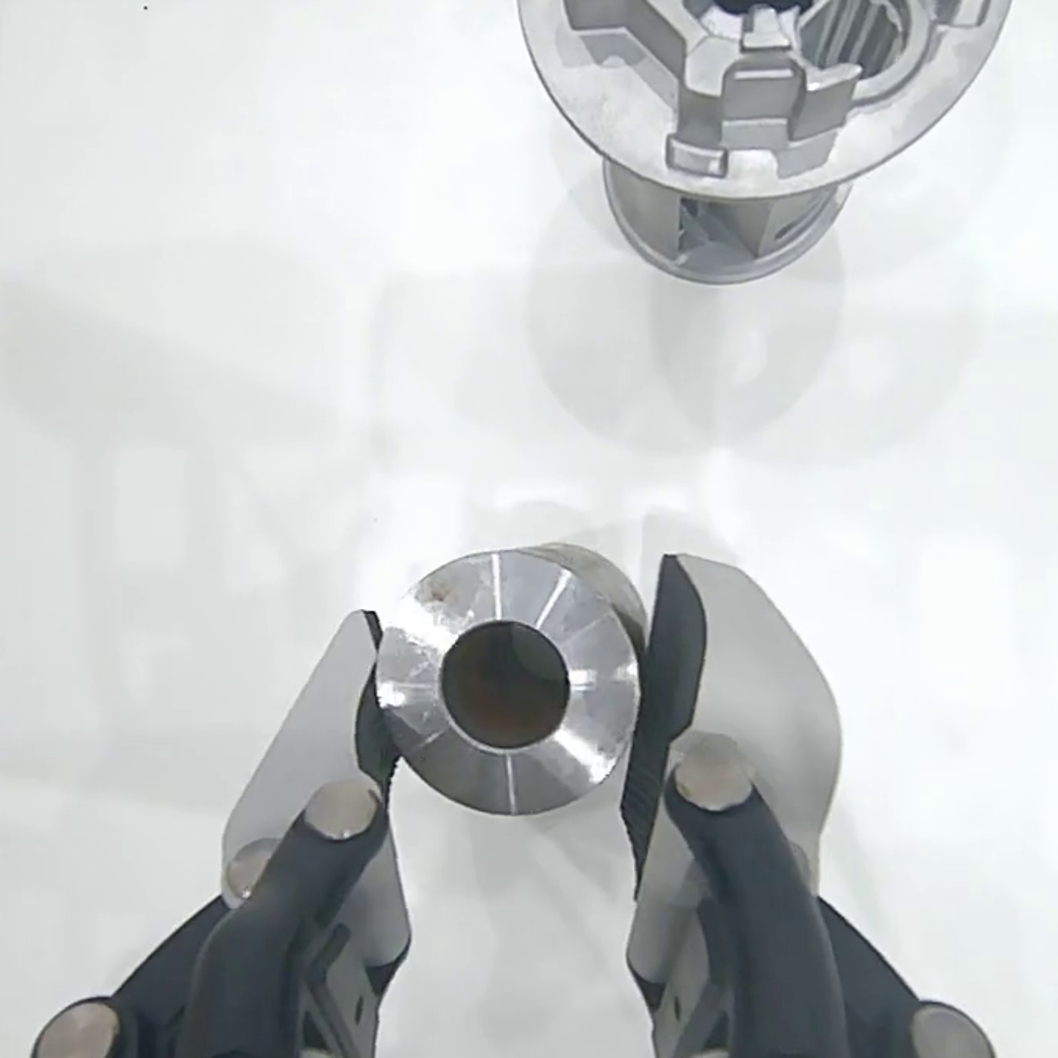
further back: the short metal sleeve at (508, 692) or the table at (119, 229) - the table
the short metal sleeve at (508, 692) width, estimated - 3.7 centimetres
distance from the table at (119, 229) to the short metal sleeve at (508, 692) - 13.5 centimetres
